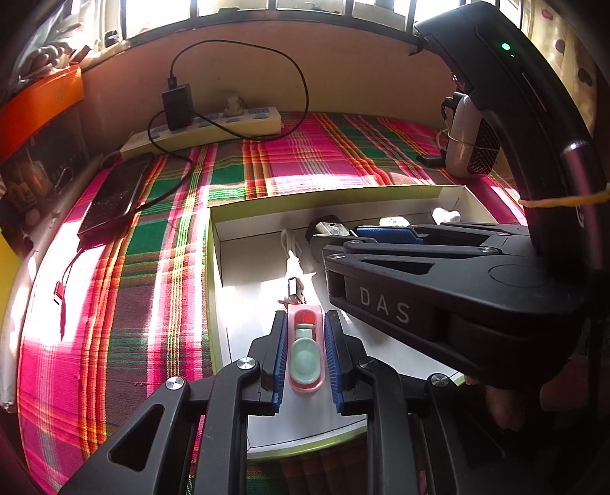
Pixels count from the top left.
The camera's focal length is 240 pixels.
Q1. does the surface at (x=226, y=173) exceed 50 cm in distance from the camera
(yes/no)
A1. no

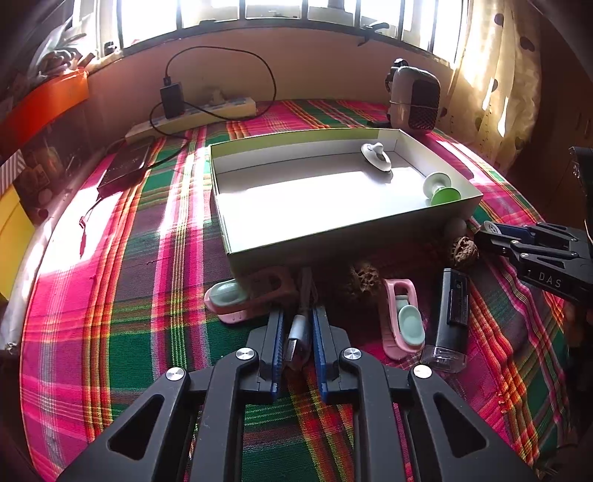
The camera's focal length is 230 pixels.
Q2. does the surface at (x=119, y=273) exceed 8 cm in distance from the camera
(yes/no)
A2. yes

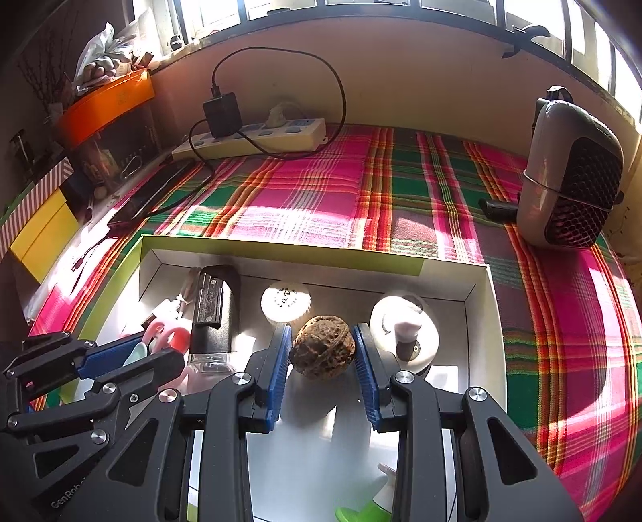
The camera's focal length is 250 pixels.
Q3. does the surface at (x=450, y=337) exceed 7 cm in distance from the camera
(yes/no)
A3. yes

